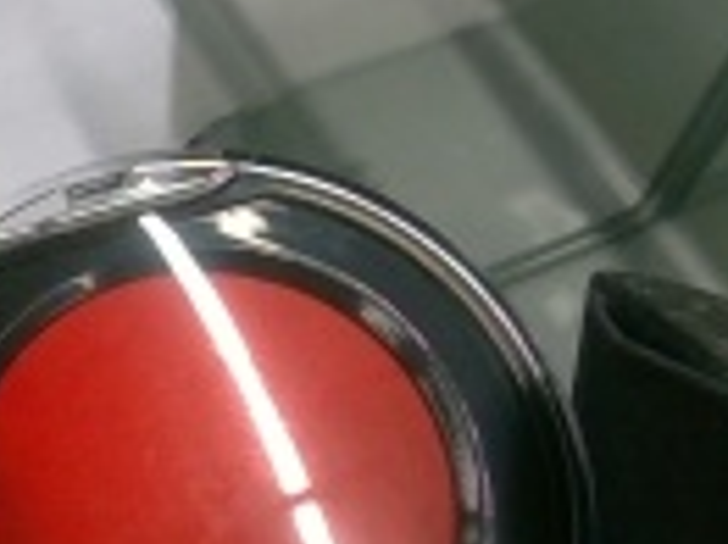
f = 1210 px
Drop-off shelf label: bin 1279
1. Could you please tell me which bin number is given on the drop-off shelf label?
The drop-off shelf label gives bin 1279.
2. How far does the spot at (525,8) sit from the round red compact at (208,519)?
~14.7 centimeters
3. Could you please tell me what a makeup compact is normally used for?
A makeup compact is normally used to hold cosmetics, such as blush or powder, that are applied to the face.
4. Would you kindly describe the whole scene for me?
This is a blurry close-up of a round object with a red centre and a shiny dark rim, with a bright streak of light reflected across it. Behind it are greyish-green, glassy-looking surfaces and a pale white area. Part of a black object is also visible.
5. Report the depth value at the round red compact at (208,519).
~8.5 centimeters
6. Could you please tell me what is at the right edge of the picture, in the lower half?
It is a black object with a raised edge along its top, though I can't tell exactly what it is.
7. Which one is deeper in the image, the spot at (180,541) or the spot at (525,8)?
The spot at (525,8)
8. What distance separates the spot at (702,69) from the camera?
~18.6 centimeters
